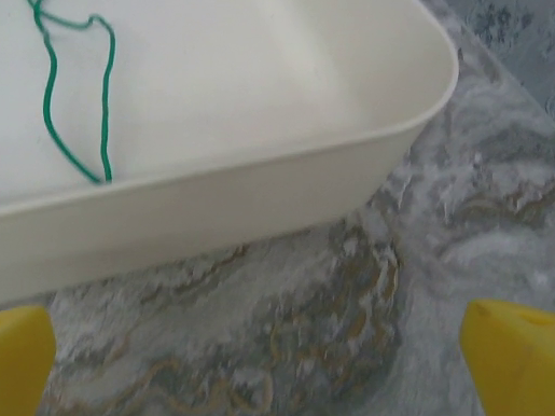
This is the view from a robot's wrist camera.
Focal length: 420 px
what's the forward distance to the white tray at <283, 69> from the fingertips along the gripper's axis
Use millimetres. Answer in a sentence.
The white tray is 188 mm ahead.
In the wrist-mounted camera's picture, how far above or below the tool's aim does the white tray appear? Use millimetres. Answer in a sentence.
That's 14 mm up, gripper frame.
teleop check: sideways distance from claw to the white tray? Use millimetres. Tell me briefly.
Estimate: 19 mm right.
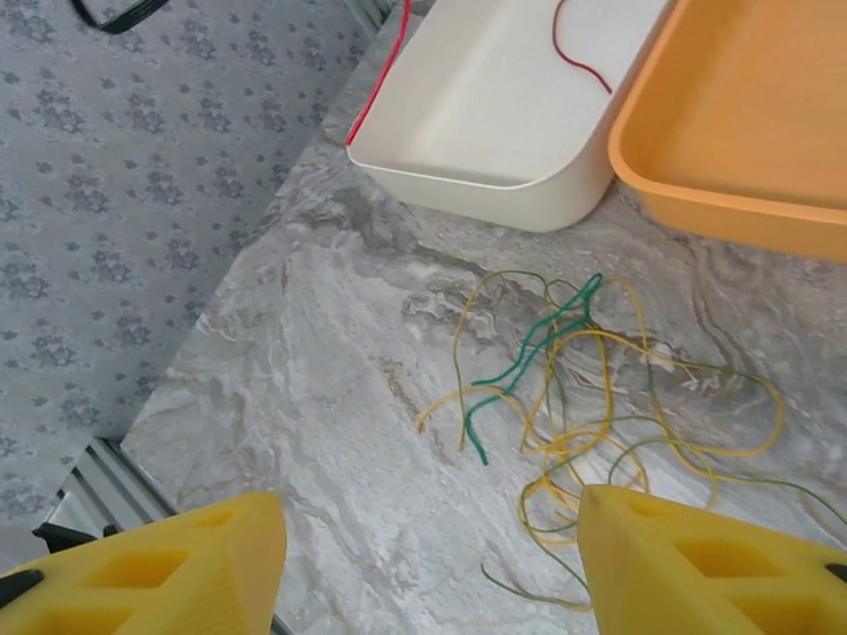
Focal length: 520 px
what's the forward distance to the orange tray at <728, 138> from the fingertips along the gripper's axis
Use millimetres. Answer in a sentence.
The orange tray is 330 mm ahead.
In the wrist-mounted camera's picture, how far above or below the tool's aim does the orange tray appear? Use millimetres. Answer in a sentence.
That's 31 mm up, gripper frame.
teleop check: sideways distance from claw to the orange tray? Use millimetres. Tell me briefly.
Estimate: 225 mm right.
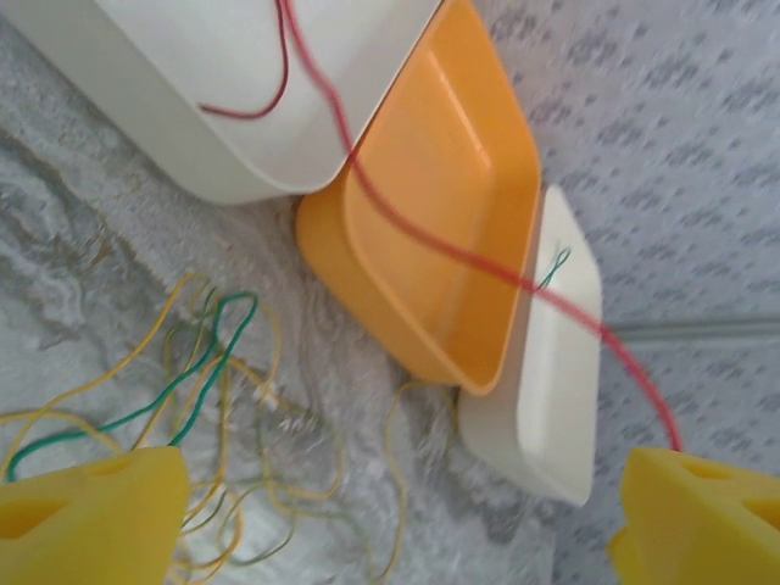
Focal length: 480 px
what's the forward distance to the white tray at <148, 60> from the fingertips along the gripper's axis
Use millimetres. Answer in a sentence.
The white tray at <148, 60> is 152 mm ahead.
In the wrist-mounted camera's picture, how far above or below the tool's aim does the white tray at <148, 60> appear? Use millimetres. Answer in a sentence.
That's 74 mm up, gripper frame.
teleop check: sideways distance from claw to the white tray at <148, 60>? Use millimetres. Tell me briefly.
Estimate: 107 mm left.
